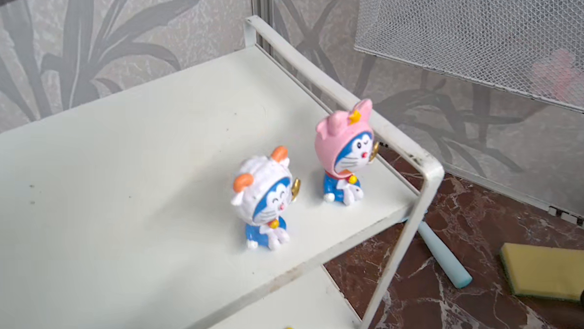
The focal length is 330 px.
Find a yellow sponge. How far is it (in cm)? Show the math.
Position in the image: (546, 272)
Opposite edges: (548, 297), (553, 248)
Span in pixels = sqrt((553 - 548)**2 + (297 - 248)**2) = 49 px
Physical span ~ 7.4 cm
Depth = focal length * physical span / span in pixels = 330 * 7.4 / 49 = 49.8 cm
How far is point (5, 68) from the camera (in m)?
0.423
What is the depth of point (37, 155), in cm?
23.0
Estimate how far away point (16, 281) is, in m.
0.170
